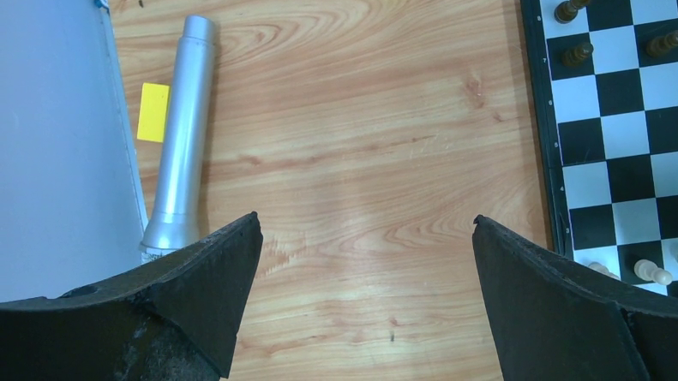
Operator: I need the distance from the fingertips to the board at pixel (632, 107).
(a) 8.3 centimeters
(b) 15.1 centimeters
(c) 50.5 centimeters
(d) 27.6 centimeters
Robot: d
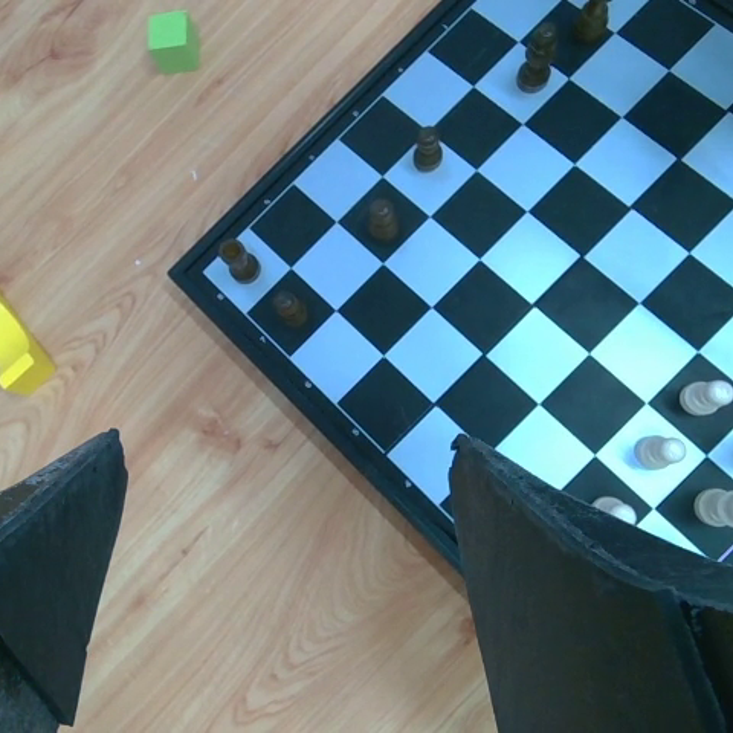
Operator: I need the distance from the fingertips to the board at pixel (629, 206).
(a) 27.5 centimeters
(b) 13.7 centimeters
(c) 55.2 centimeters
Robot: a
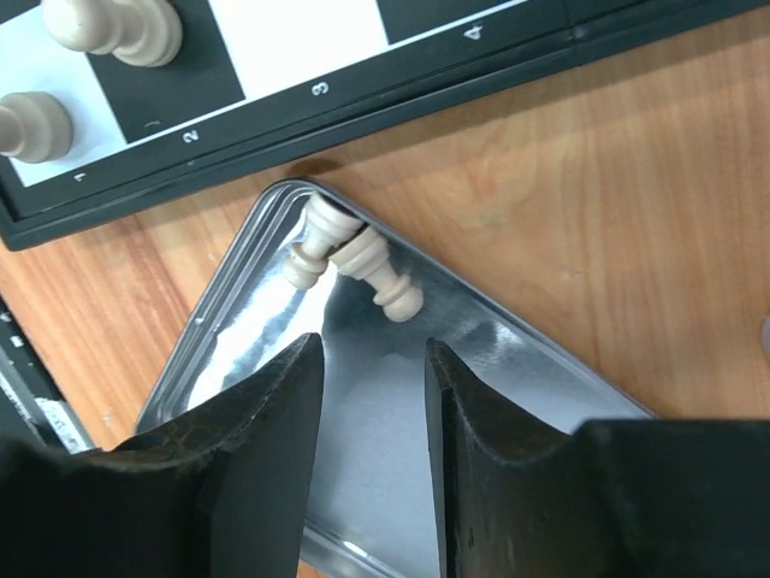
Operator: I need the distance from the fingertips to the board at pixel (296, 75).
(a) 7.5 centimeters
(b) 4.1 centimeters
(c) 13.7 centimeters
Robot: a
